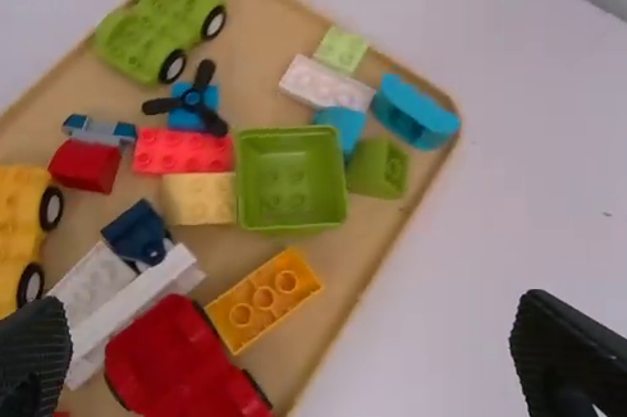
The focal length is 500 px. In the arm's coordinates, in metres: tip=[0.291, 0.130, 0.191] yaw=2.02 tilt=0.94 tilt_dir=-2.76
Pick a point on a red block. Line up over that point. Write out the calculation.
Red block: at (87, 166)
Spot straight below the gripper: (260, 374)
Error right in the image ≈ -0.110 m
Error up in the image ≈ 0.116 m
Image right, in the arm's axes = (cos(yaw), sin(yaw)) = (cos(2.02), sin(2.02)) = (-0.434, 0.901)
Image up, in the arm's axes = (-sin(yaw), cos(yaw)) = (-0.901, -0.434)
Move = error right · image right + error up · image up = -0.110 · (-0.434, 0.901) + 0.116 · (-0.901, -0.434) = (-0.057, -0.149) m
Goal = tip + move = (0.291, 0.130) + (-0.057, -0.149) = (0.234, -0.019) m
Distance to move = √((-0.057)² + (-0.149)²) = 0.160 m
Lined up before moving (within 0.02 m)? 0.160 ≥ 0.02, so no
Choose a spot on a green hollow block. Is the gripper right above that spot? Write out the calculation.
Green hollow block: at (379, 164)
Spot straight below the gripper: (260, 374)
Error right in the image ≈ 0.076 m
Error up in the image ≈ 0.125 m
Image right, in the arm's axes = (cos(yaw), sin(yaw)) = (cos(2.02), sin(2.02)) = (-0.434, 0.901)
Image up, in the arm's axes = (-sin(yaw), cos(yaw)) = (-0.901, -0.434)
Move = error right · image right + error up · image up = 0.076 · (-0.434, 0.901) + 0.125 · (-0.901, -0.434) = (-0.146, 0.014) m
Goal = tip + move = (0.291, 0.130) + (-0.146, 0.014) = (0.145, 0.144) m
Distance to move = √((-0.146)² + 0.014²) = 0.147 m
Lined up (within 0.02 m)? 0.147 ≥ 0.02, so no
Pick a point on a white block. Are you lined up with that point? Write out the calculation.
White block: at (309, 81)
Spot straight below the gripper: (260, 374)
Error right in the image ≈ 0.032 m
Error up in the image ≈ 0.197 m
Image right, in the arm's axes = (cos(yaw), sin(yaw)) = (cos(2.02), sin(2.02)) = (-0.434, 0.901)
Image up, in the arm's axes = (-sin(yaw), cos(yaw)) = (-0.901, -0.434)
Move = error right · image right + error up · image up = 0.032 · (-0.434, 0.901) + 0.197 · (-0.901, -0.434) = (-0.191, -0.057) m
Goal = tip + move = (0.291, 0.130) + (-0.191, -0.057) = (0.100, 0.073) m
Distance to move = √((-0.191)² + (-0.057)²) = 0.199 m
Lined up (within 0.02 m)? 0.199 ≥ 0.02, so no
